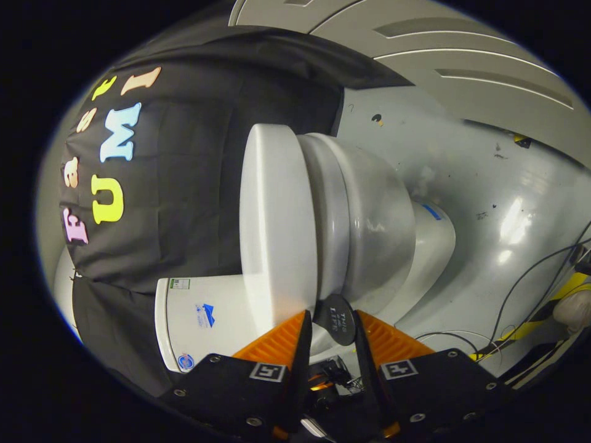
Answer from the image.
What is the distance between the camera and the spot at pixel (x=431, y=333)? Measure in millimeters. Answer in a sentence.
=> Its depth is about 384 mm.
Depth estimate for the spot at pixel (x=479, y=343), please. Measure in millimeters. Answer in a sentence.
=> It's 237 mm away.
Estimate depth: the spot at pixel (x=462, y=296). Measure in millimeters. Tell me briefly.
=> About 333 mm from the camera.
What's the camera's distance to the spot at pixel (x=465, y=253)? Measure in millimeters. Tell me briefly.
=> 357 mm or so.
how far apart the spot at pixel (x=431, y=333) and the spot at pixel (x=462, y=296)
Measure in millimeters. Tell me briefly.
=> Around 165 mm.
